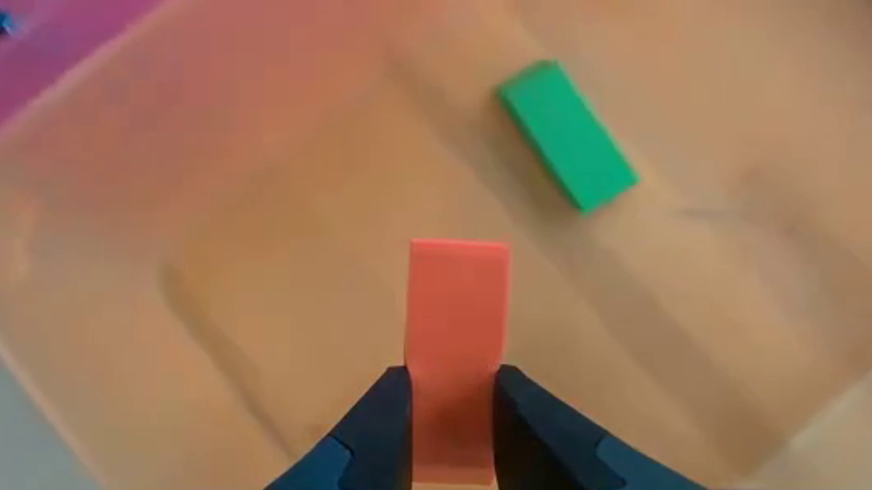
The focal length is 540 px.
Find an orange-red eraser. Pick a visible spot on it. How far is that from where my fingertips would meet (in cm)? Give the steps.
Where the fingertips would meet: at (456, 390), depth ~ 10.9 cm
Orange-red eraser: at (459, 270), depth ~ 9.7 cm
Ahead = object depth - fingertip depth = 9.7 - 10.9 = -1.2 cm
Right of the fingertips ~ -0.1 cm
Down from the fingertips ~ -2.4 cm
Total distance = sqrt(ahead**2 + right**2 + down**2) = sqrt((-1.2)**2 + (-0.1)**2 + (-2.4)**2) = 2.7 cm
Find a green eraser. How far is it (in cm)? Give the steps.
Pixel: (545, 101)
Edge pixels: (523, 72), (611, 198)
Size in the image = sqrt((611 - 523)**2 + (198 - 72)**2) = 154 px
Physical size ~ 4.7 cm
Depth = focal length * physical size / size in the image = 540 * 4.7 / 154 = 16.5 cm
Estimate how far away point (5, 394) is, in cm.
16.5
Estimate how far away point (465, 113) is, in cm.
17.0
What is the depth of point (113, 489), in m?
0.162
